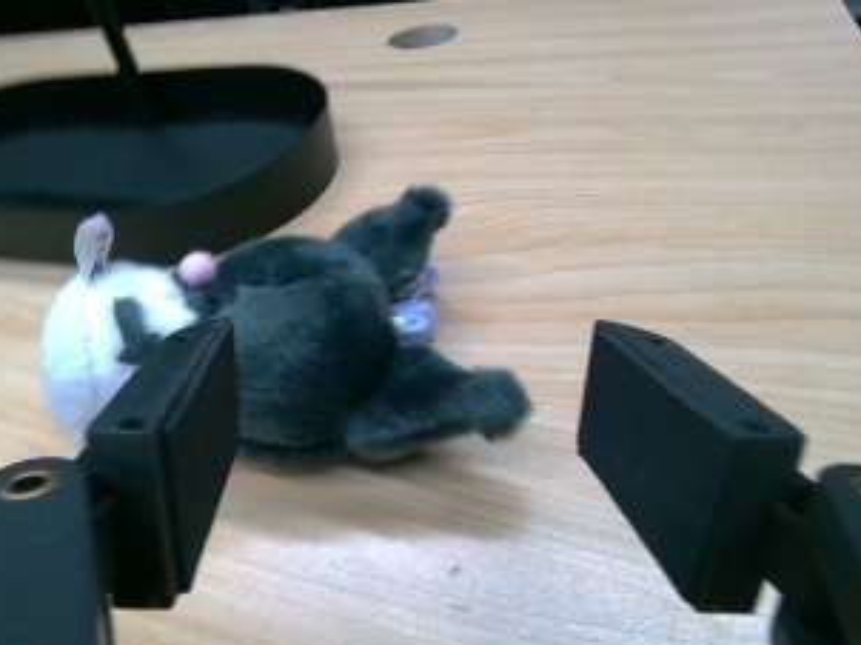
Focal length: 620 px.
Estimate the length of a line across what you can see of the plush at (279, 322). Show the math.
Real span ~ 6.4 cm
Edge pixels: (272, 237), (293, 467)
Span in pixels = sqrt((293 - 272)**2 + (467 - 237)**2) = 231 px
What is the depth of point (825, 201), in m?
0.226
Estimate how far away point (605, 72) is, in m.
0.343
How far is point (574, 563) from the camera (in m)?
0.143
